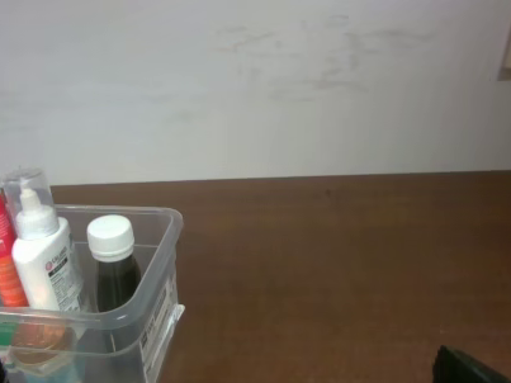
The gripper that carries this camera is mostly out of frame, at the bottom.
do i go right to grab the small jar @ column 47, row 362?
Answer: No.
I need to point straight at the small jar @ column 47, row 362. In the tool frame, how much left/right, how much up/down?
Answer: 10.0 centimetres to the left; 11.5 centimetres down.
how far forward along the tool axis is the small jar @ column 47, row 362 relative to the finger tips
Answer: 12.9 centimetres.
